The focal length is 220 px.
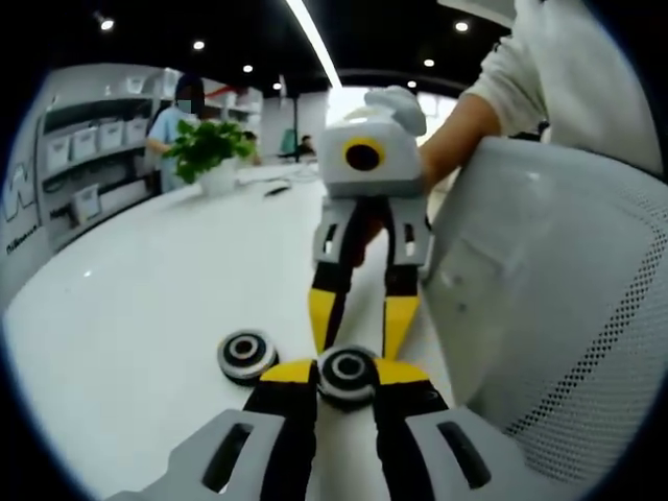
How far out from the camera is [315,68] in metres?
3.420

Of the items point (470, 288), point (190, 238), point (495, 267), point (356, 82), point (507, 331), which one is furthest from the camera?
point (356, 82)

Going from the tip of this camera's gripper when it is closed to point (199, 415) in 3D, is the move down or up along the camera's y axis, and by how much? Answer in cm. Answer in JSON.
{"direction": "down", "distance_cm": 4.5}

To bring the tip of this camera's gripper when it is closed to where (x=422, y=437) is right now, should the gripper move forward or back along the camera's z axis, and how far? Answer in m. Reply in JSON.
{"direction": "back", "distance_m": 0.072}

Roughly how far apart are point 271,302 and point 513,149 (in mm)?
305

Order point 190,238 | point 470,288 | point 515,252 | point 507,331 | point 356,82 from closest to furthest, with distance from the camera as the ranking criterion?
point 507,331 < point 515,252 < point 470,288 < point 190,238 < point 356,82

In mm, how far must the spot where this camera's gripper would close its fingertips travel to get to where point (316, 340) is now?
35

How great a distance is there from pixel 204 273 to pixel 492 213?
1.137ft

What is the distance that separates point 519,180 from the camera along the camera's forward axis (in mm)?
162

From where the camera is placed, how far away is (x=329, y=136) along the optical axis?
0.435 feet

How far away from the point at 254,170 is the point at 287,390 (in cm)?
159.1

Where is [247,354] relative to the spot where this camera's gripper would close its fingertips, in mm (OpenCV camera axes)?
(-62, 5, 9)

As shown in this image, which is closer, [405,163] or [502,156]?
[405,163]

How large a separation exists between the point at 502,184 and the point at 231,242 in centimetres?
38.2

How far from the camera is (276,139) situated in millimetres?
4260

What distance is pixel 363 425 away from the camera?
102 millimetres

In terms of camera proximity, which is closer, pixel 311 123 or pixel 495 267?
pixel 495 267

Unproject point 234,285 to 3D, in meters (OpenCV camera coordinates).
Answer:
(-0.117, 0.033, 0.226)

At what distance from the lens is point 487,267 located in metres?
0.187

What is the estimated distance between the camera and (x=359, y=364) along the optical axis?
0.123 metres

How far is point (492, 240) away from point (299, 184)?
72.8 cm

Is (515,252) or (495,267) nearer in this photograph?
(515,252)

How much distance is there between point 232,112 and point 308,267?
4.252 metres

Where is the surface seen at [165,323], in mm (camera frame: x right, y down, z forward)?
(-171, 66, 162)

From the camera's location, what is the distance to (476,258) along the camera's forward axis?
208 millimetres

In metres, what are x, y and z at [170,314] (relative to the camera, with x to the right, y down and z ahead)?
(-0.173, 0.060, 0.173)

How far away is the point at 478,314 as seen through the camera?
17.4 centimetres
